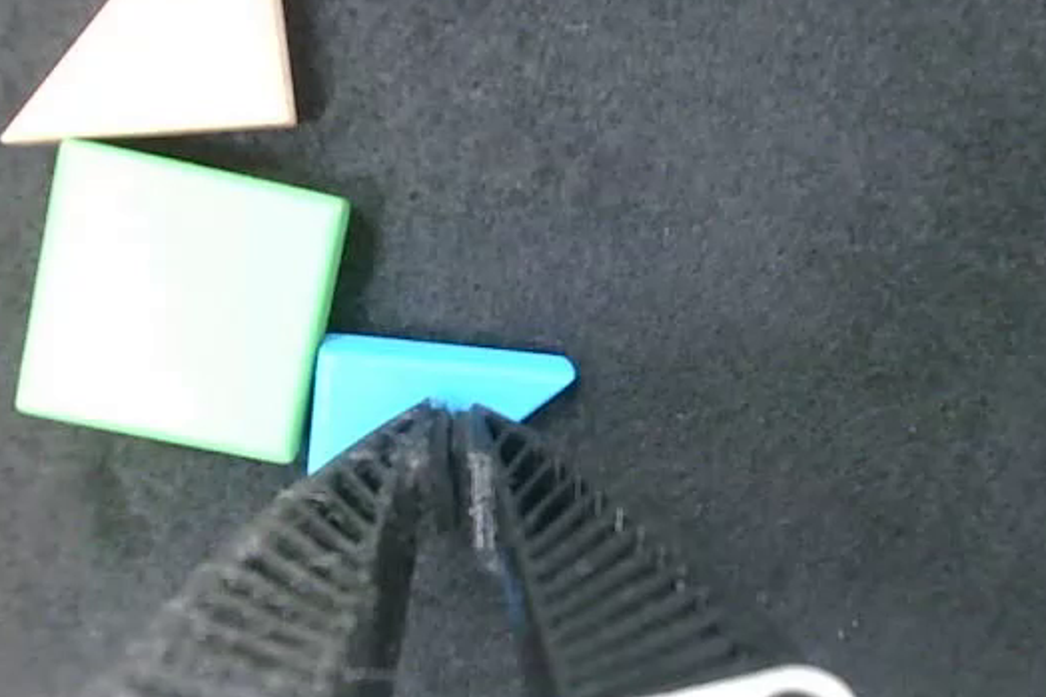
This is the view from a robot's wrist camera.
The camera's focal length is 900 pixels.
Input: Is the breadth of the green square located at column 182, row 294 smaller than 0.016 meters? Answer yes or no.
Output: no
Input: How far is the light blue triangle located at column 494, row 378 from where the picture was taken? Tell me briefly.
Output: Close to 0.126 meters.
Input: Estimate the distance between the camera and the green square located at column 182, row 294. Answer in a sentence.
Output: The depth is 0.117 meters.
